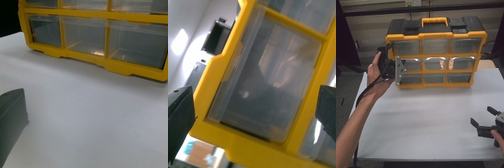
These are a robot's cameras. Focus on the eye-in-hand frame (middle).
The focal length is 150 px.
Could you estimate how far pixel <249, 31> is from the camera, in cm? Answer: 13.9 cm from the camera.
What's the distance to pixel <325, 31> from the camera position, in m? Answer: About 0.166 m.
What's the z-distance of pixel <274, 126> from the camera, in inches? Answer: That's 6.0 in.
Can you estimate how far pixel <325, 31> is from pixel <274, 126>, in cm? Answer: Straight line: 11.3 cm.
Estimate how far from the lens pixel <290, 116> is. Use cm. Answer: That's 15.6 cm.
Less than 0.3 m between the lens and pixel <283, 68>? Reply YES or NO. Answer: YES.
